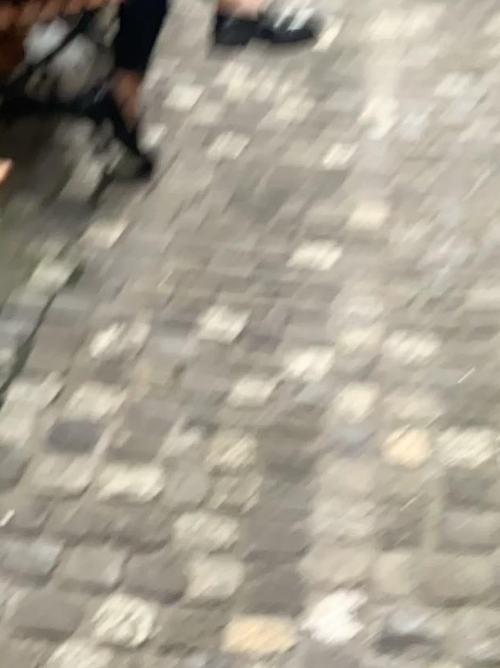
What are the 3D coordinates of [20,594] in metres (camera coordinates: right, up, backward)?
(-0.34, -0.39, -1.92)

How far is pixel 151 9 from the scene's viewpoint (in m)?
3.01

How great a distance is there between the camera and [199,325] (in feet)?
8.38

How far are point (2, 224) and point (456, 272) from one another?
1014 mm

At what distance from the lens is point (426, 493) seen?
7.01 ft

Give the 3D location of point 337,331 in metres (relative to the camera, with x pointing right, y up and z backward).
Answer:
(0.17, 0.01, -2.55)

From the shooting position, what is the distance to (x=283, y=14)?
9.98 feet

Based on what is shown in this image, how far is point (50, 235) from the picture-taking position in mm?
2840

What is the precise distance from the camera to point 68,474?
2155mm

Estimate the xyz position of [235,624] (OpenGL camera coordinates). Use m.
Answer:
(-0.02, -0.42, -1.89)

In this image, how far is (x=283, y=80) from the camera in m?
3.67

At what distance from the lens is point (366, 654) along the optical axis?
1.84 metres

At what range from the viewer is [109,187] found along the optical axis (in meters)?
3.04
